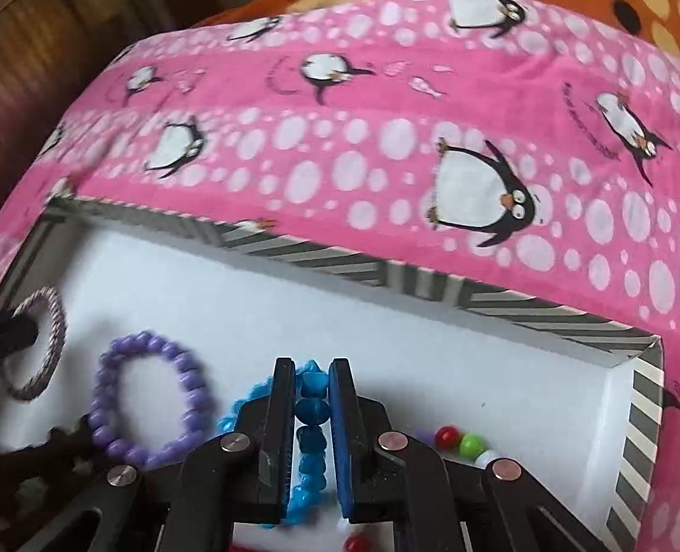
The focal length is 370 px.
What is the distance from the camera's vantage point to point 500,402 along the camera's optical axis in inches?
4.99

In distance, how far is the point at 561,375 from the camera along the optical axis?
0.413 feet

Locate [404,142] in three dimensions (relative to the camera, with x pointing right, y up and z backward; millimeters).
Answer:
(34, 68, -178)

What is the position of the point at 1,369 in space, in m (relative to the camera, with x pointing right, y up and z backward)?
(-0.217, -0.062, -0.157)

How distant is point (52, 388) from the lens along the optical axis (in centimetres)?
15.8

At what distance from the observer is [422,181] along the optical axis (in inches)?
6.74

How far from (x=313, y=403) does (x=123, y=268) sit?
0.146 m

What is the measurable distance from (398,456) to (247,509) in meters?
0.033

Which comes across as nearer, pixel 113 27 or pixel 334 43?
pixel 334 43

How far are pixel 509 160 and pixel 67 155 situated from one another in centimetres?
33.5

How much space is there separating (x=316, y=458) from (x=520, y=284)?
111 millimetres

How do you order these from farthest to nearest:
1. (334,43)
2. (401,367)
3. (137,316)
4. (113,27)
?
(113,27) → (334,43) → (137,316) → (401,367)

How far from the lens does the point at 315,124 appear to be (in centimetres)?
19.7

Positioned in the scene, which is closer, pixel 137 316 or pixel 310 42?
pixel 137 316

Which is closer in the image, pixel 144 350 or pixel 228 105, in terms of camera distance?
pixel 144 350

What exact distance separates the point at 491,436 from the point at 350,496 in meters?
0.083

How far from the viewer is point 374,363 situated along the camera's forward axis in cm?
14.2

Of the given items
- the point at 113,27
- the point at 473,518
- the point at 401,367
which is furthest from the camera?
the point at 113,27

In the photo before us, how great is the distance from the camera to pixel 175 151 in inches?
8.73

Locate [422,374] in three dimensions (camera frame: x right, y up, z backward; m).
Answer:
(0.032, -0.038, -0.137)

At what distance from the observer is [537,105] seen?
16.7cm

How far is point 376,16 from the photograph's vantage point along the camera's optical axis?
0.214 metres

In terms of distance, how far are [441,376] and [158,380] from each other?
0.411ft
